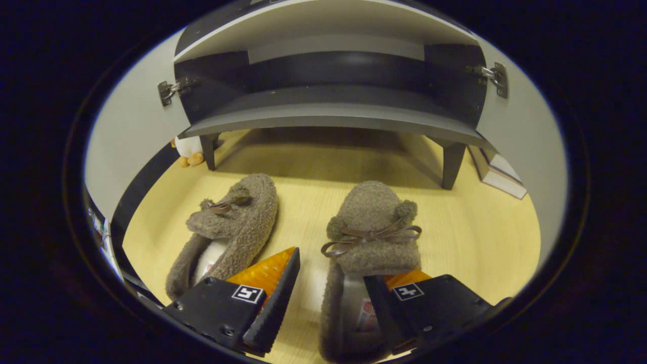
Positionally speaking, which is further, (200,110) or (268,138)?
(268,138)

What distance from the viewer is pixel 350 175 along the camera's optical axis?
261 millimetres

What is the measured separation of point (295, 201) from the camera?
0.229m

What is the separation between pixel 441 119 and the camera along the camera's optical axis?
0.149m

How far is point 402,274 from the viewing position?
87mm

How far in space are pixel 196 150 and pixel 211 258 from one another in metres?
0.338

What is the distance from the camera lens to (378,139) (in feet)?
1.110

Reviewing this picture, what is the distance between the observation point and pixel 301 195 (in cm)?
23.5

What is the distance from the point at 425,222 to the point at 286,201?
0.664 ft

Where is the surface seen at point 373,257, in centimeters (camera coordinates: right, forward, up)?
(3.4, 9.6, -5.5)

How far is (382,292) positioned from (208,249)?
0.179 m

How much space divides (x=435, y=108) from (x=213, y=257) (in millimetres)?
385

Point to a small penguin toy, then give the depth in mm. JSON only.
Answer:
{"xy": [188, 149], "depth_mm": 303}

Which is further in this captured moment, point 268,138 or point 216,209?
point 268,138

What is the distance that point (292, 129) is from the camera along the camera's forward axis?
40.5cm

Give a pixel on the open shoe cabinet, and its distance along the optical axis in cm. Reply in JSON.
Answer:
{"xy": [333, 119], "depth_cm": 15.7}

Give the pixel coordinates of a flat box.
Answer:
[498,169]

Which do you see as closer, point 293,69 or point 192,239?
point 192,239

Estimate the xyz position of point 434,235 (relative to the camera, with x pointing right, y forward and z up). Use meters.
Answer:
(0.148, 0.168, -0.076)

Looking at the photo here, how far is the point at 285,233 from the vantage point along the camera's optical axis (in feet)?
0.627
